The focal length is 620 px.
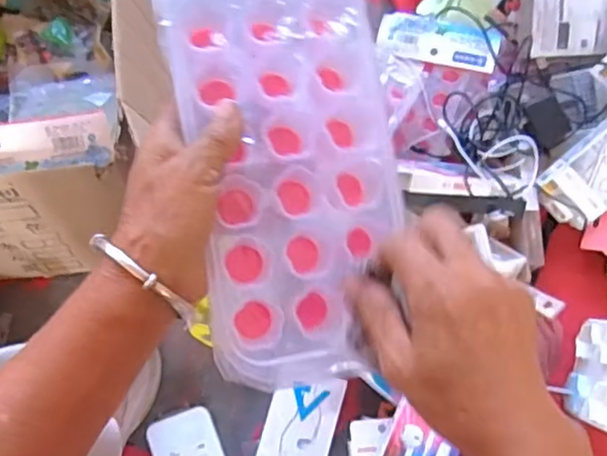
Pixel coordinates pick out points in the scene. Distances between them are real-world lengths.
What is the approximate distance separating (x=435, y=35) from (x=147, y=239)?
2.070 ft

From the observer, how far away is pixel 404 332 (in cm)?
30.0

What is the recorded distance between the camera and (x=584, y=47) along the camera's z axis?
834 millimetres

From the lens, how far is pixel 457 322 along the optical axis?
0.902 feet

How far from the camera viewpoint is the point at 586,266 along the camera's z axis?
0.821 m

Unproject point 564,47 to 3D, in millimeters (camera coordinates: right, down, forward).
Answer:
(325, -223, 830)

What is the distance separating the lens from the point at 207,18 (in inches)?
13.69

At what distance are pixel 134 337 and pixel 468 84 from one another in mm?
649

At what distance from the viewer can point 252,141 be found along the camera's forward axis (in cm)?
34.0

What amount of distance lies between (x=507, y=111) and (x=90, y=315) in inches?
26.19

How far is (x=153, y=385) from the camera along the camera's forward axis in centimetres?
73.6

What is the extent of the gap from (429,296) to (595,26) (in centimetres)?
68.7

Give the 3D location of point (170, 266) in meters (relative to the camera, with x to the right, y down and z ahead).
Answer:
(-0.066, 0.019, 0.299)

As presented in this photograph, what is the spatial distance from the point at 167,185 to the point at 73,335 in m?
0.084

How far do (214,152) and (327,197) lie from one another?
7.1 centimetres

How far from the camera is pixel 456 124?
80.8cm

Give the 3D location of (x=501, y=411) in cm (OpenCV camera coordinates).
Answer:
(8.6, 8.2, 27.5)

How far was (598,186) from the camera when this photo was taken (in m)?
0.779
